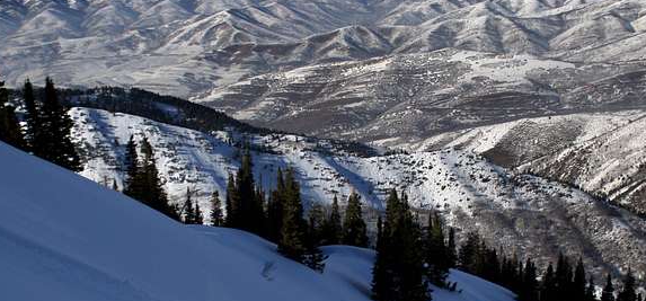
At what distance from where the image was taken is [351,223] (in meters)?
74.5

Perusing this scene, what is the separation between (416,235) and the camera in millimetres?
56180

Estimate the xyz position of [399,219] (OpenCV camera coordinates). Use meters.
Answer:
(6.02, 5.44, 50.76)

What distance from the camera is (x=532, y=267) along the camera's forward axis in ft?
258

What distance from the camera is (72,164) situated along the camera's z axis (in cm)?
5809

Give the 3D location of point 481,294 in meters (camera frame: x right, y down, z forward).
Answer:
(16.00, 14.57, 64.77)

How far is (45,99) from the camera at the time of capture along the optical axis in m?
55.8

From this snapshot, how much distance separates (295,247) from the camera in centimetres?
4390

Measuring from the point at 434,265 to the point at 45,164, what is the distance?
4066cm

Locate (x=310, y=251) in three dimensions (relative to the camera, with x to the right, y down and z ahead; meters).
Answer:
(-0.85, 7.11, 44.92)

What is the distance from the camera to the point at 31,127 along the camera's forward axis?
54774mm

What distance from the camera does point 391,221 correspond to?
57.7 m

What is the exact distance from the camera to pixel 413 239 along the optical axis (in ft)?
158
